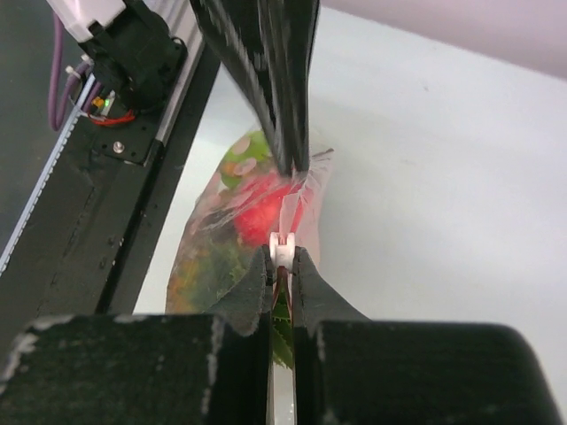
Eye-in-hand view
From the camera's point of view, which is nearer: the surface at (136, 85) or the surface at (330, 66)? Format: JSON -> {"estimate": "surface at (136, 85)"}
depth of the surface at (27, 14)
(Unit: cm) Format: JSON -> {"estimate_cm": 50.8}
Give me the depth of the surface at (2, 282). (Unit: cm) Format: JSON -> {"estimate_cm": 40.6}
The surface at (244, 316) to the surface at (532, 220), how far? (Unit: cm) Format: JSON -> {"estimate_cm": 58.5}
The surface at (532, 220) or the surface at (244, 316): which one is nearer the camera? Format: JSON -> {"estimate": "surface at (244, 316)"}
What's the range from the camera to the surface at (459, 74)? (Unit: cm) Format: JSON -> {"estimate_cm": 57.8}
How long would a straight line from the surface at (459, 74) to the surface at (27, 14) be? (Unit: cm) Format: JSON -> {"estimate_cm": 68.0}
